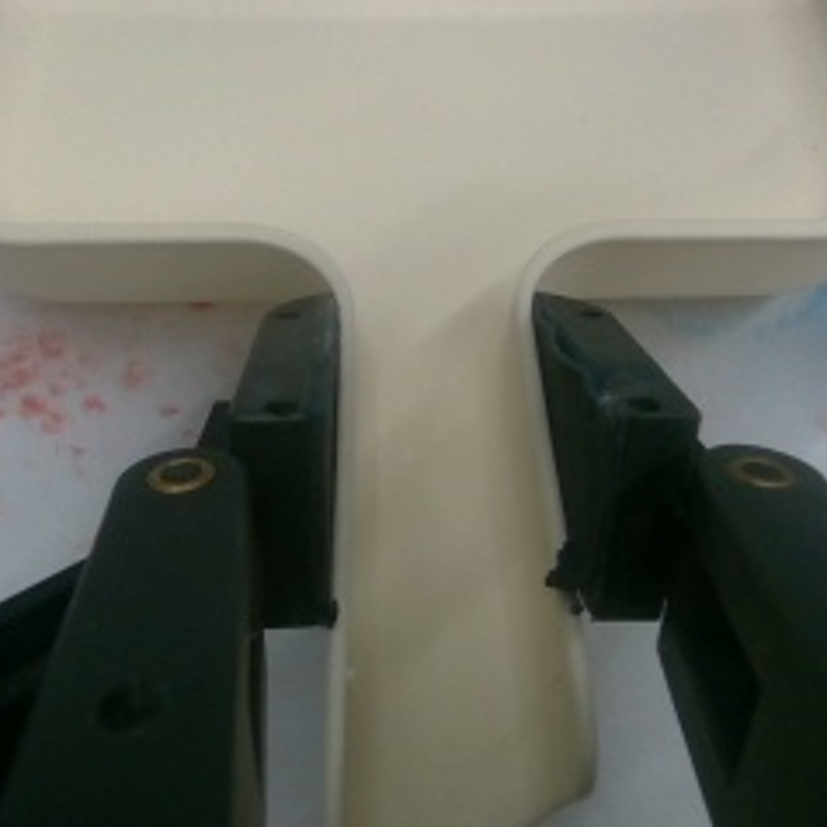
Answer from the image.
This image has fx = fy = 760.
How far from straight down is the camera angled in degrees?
19

